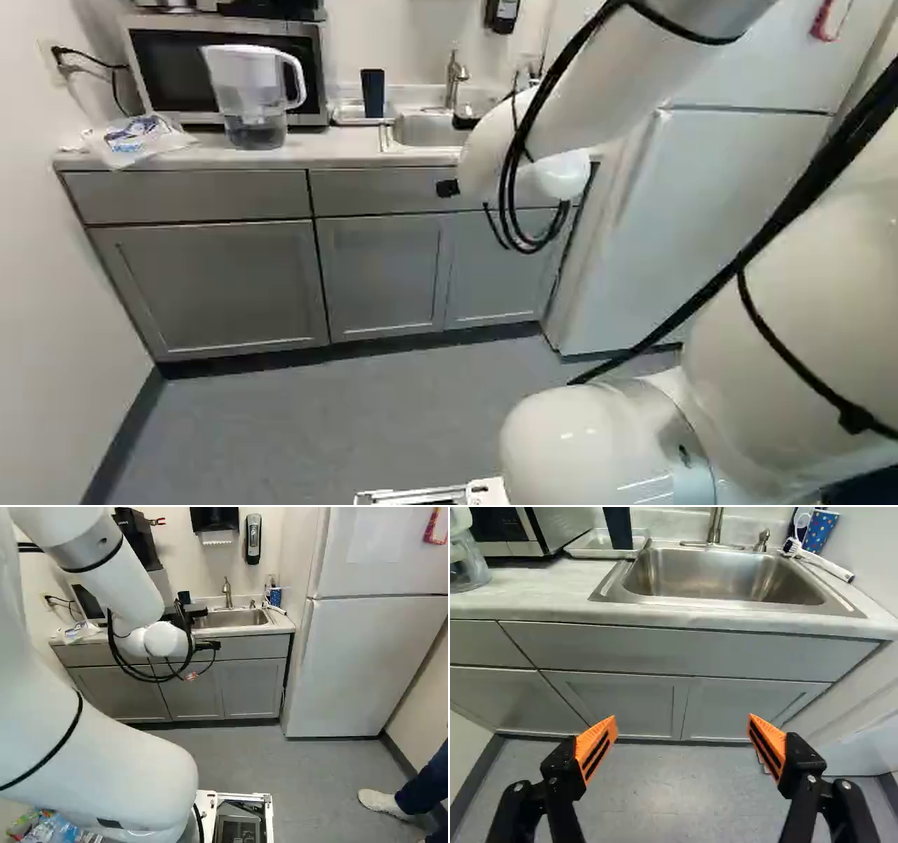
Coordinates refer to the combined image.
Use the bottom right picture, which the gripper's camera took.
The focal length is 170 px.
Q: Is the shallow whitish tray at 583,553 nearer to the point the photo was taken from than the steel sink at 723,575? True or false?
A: true
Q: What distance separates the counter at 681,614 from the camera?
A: 35 cm
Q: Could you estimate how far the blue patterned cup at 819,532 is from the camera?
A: 56 cm
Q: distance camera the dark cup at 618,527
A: 52 cm
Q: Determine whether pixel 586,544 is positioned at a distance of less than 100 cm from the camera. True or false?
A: true
